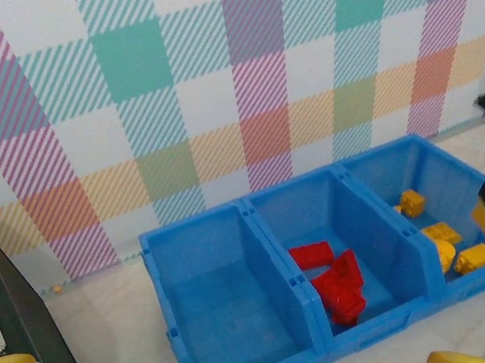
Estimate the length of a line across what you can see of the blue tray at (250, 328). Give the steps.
Real size ≈ 24.8 cm
Edges: (306, 175), (374, 342)
Size in the image = sqrt((374 - 306)^2 + (342 - 175)^2) = 180 px
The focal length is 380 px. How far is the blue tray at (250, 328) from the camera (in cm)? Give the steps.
Distance from the camera = focal length * real size / size in the image = 380 * 24.8 / 180 = 52.4 cm
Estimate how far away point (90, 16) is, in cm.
44.6
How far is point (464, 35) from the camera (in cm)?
68.4
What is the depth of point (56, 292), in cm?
63.7
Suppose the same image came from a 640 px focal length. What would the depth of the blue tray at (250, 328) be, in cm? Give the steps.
Distance from the camera = focal length * real size / size in the image = 640 * 24.8 / 180 = 88.2 cm
